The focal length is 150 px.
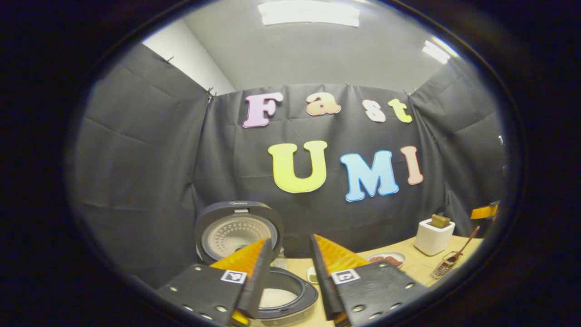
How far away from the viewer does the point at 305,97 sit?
105.5 cm

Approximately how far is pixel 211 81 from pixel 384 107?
7.866 feet

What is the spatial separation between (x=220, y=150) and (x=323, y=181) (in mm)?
726

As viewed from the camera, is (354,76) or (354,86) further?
(354,76)

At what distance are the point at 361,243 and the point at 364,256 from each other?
0.127 metres

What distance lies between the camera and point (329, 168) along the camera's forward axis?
2.876ft

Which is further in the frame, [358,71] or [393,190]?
[358,71]

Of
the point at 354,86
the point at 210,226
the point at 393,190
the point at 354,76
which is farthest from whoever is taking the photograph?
the point at 354,76

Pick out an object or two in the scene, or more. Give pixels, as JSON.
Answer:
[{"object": "rice cooker", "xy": [272, 297]}, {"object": "wooden spoon", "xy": [470, 239]}, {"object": "wire chopstick holder", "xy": [442, 269]}]

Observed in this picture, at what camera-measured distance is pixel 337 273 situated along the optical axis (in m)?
0.061

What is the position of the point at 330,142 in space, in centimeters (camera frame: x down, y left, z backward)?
(-18.1, -25.9, -92.3)

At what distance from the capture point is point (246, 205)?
331 millimetres

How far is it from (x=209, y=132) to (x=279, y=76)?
2.041 meters

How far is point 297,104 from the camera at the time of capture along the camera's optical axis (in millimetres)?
1038

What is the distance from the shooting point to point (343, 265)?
0.233 feet

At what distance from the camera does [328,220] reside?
78.4 cm

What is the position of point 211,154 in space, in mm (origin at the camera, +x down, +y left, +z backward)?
(-97, 557, -900)

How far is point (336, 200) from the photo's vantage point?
0.816 m
